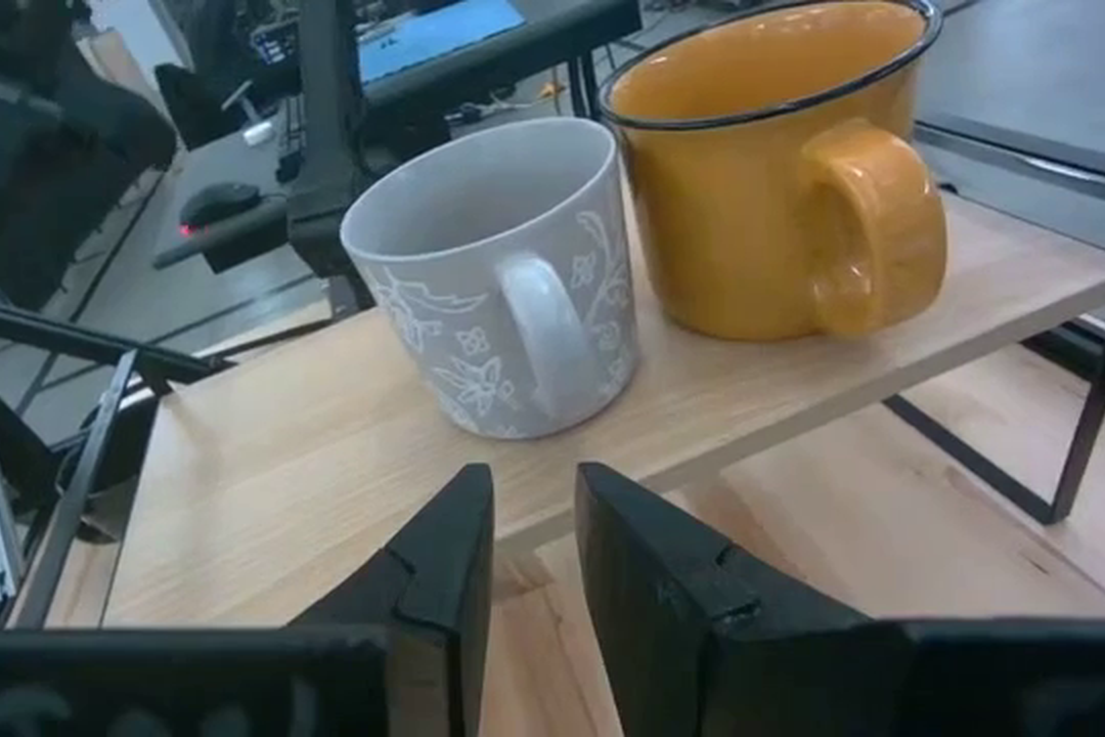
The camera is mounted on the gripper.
Input: Could you tell me the width of the white mug at column 504, row 287?
A. 2.4 cm B. 3.7 cm C. 8.4 cm D. 5.6 cm
Output: C
Input: Report the longest visible dimension of the white mug at column 504, row 287.
A. 23.5 cm B. 12.4 cm C. 6.5 cm D. 44.6 cm
Output: B
Input: The glossy yellow-orange mug at column 760, row 111 to the white mug at column 504, row 287, how far?
A. 5.2 cm B. 9.4 cm
Output: B
